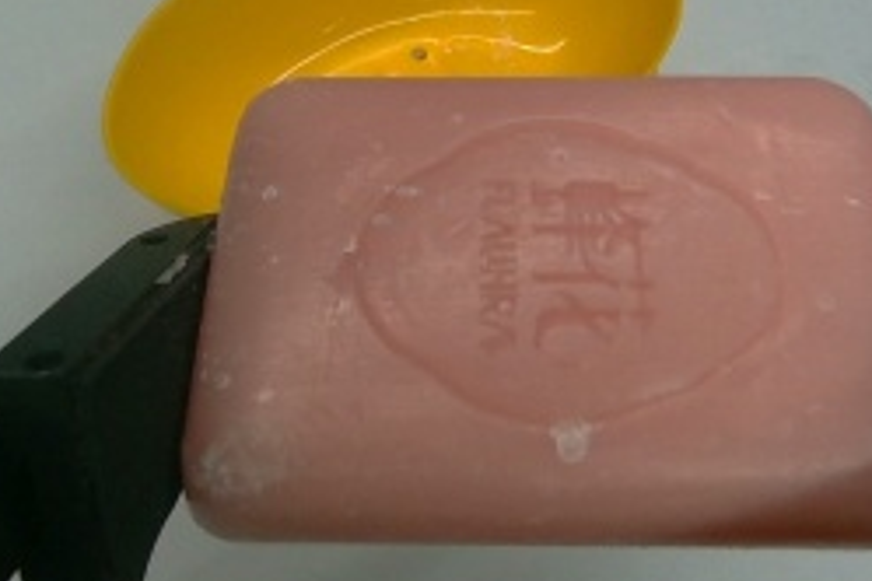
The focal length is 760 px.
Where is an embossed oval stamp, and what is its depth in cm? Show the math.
Location: (565, 309)
Opposite edges: (411, 360), (715, 186)
Apparent size = √((715 - 411)² + (360 - 186)²) = 350 px
True size ≈ 3.6 cm
Depth = focal length · true size / apparent size = 760 · 3.6 / 350 = 7.8 cm
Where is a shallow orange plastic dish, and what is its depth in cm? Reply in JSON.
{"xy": [400, 12], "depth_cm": 18.5}
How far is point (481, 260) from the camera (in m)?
0.077
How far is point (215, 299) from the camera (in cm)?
7.9
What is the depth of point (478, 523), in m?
0.069
